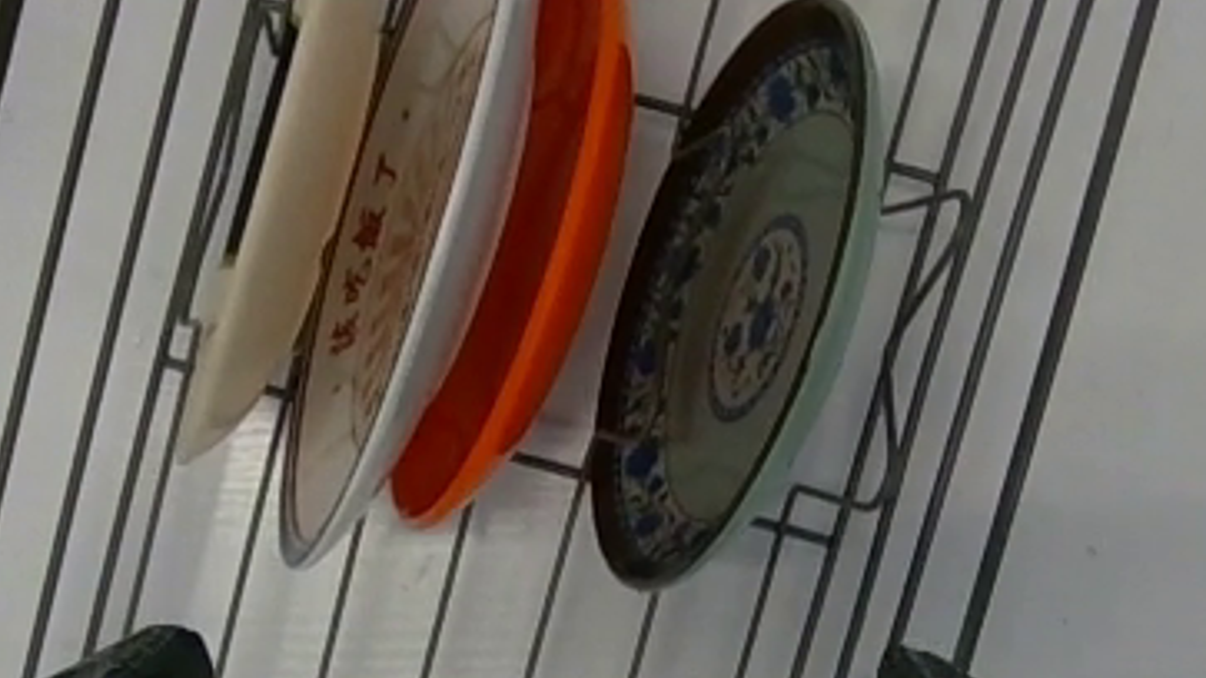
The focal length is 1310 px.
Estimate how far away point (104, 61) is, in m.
0.402
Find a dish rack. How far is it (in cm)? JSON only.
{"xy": [1034, 377], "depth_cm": 39.5}
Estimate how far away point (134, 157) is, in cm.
40.4
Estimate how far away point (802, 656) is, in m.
0.401
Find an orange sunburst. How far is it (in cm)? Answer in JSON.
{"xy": [546, 260], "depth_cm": 27.0}
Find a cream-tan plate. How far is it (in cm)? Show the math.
Pixel: (280, 177)
Endpoints: (262, 164), (346, 187)
Size in the image = √((346 - 262)² + (187 - 164)²) = 87 px
Real size ≈ 2.0 cm
Distance = focal length × real size / size in the image = 1310 × 2.0 / 87 = 30.1 cm
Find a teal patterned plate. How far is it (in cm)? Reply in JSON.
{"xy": [735, 294], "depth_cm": 32.2}
